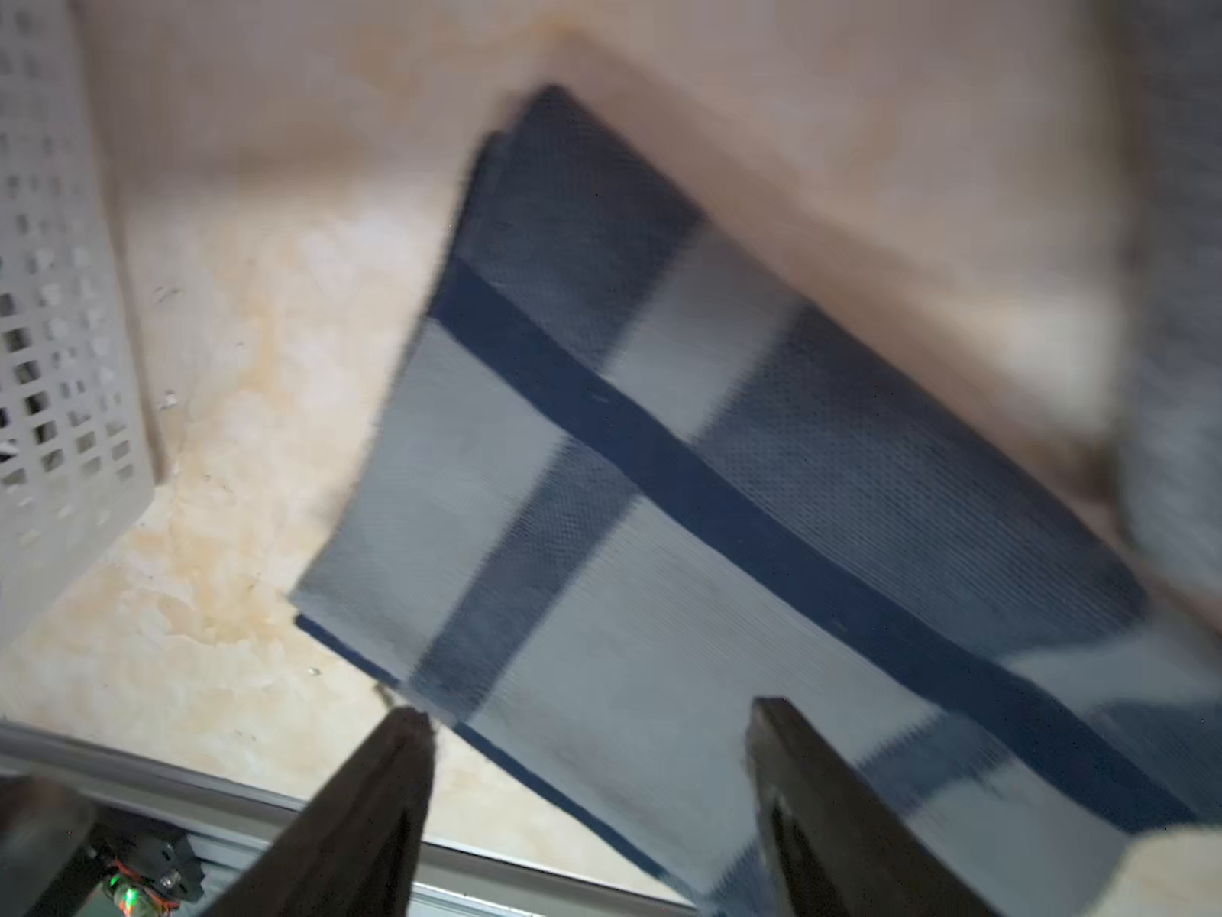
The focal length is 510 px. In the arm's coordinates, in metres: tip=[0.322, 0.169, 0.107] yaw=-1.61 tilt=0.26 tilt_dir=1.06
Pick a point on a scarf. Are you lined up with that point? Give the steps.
Scarf: at (639, 516)
Spot straight below the gripper: (637, 528)
Gap right in the image ≈ 0.001 m
Gap up in the image ≈ 0.005 m
Image right, in the arm's axes = (cos(yaw), sin(yaw)) = (cos(-1.61), sin(-1.61)) = (-0.039, -0.999)
Image up, in the arm's axes = (-sin(yaw), cos(yaw)) = (0.999, -0.039)
Move = gap right × image right + gap up × image up = 0.001 × (-0.039, -0.999) + 0.005 × (0.999, -0.039) = (0.005, -0.001) m
New position = tip + move = (0.322, 0.169) + (0.005, -0.001) = (0.327, 0.168) m
Distance to move = √(0.005² + (-0.001)²) = 0.005 m
Lined up (within 0.02 m)? 0.005 < 0.02, so yes
